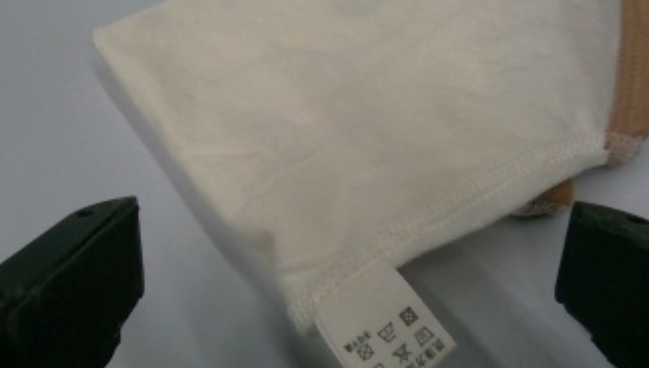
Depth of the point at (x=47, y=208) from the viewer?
Around 13 cm.
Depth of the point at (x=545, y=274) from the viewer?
Around 11 cm.
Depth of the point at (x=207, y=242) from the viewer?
Around 12 cm.
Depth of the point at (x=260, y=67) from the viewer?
Around 15 cm.
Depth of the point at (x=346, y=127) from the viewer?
Around 13 cm.
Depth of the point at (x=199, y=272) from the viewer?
Around 12 cm.
